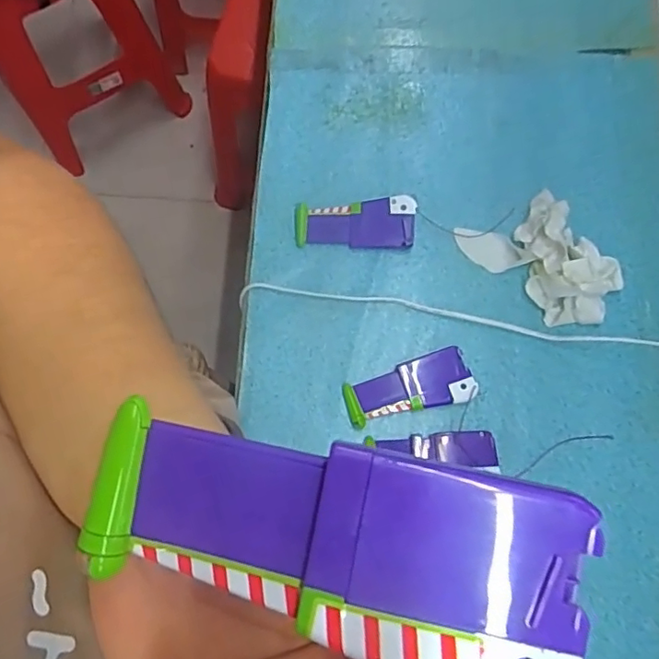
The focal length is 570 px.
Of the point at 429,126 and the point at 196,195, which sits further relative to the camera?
the point at 196,195

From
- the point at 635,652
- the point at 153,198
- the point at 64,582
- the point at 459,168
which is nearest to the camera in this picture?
the point at 64,582

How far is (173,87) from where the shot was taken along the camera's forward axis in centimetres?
145.5

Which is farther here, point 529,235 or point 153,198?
point 153,198

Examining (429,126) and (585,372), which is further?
(429,126)

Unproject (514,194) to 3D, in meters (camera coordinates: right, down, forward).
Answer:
(0.191, -0.139, 0.590)

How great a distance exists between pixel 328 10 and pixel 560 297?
1.343 feet

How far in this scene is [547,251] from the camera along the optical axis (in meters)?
0.538

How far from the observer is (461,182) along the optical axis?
0.597m

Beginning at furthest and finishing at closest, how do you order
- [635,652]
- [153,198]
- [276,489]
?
[153,198] → [635,652] → [276,489]

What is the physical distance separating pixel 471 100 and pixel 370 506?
0.589 meters

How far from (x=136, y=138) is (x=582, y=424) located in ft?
4.242

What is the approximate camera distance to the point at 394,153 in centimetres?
60.6

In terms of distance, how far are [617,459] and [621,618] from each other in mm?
135

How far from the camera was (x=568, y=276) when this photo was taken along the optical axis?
527mm

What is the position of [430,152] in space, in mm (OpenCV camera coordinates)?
(107, -187, 607)

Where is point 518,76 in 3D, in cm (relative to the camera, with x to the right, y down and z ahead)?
(20.6, -27.7, 62.8)

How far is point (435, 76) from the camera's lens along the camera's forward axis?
0.629 metres

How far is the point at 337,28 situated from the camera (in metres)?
0.643

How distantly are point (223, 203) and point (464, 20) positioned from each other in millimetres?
865

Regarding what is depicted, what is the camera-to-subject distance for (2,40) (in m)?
1.076

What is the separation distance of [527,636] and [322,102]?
588mm

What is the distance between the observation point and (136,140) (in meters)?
1.439
